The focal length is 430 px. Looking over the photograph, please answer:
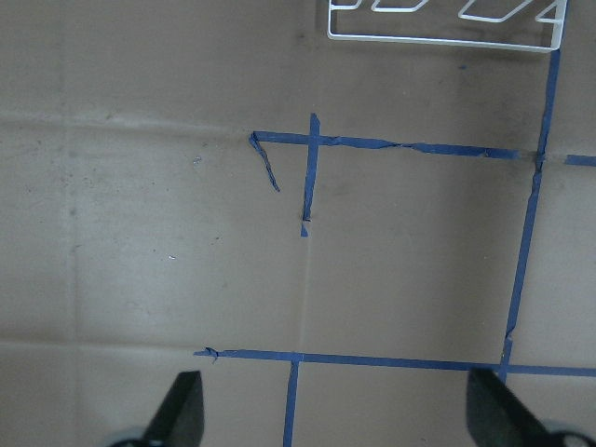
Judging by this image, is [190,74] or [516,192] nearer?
[190,74]

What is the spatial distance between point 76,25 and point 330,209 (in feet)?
1.011

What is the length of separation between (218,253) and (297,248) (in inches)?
3.35

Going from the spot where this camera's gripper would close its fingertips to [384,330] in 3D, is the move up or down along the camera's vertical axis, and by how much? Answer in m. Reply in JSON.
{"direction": "down", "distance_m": 0.062}

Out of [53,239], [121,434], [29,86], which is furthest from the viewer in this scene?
[121,434]

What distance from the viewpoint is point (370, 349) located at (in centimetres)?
48.9

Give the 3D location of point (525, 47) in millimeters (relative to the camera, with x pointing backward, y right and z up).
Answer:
(-430, 225, 176)

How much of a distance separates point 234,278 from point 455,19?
0.348m

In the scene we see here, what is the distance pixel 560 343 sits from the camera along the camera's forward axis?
493mm

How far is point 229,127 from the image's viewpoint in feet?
1.447

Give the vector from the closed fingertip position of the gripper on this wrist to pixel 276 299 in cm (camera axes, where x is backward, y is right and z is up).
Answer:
(-31.5, -3.8, -2.6)

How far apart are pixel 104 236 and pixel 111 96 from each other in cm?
14.4

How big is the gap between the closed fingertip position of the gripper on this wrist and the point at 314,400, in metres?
0.368

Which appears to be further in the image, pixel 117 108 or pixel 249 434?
pixel 249 434

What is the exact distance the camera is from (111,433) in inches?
19.69

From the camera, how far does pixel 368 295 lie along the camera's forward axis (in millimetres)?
477

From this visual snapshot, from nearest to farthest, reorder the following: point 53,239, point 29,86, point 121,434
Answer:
point 29,86
point 53,239
point 121,434

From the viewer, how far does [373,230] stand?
46.4 centimetres

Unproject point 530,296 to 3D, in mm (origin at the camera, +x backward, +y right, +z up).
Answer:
(-482, 257, -82)

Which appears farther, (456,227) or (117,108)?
(456,227)

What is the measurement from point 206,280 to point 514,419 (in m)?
0.390

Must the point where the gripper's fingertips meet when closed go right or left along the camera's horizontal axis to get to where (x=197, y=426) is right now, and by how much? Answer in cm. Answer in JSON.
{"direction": "left", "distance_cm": 4.4}

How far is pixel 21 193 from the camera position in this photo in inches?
17.61

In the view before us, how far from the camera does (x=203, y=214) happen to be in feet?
1.498

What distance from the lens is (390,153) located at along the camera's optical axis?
450mm

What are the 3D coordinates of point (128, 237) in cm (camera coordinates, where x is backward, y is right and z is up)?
(-45.9, -18.1, -1.4)

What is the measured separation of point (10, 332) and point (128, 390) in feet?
0.471
